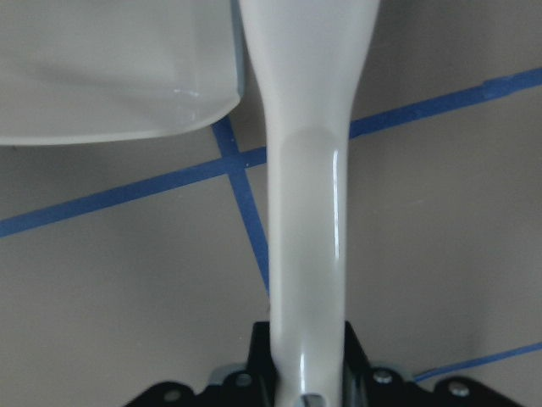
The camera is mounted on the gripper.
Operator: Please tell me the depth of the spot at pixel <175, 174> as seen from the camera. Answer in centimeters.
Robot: roughly 21.2 centimeters
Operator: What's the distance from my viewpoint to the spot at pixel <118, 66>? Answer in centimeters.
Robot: roughly 18.1 centimeters
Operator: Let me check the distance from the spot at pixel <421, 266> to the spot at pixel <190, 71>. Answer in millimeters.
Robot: roughly 196 millimeters
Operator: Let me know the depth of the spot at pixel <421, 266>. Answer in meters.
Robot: roughly 0.271 meters
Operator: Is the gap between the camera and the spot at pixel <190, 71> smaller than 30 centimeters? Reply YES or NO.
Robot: YES
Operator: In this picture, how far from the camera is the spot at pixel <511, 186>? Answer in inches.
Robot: roughly 9.6 inches
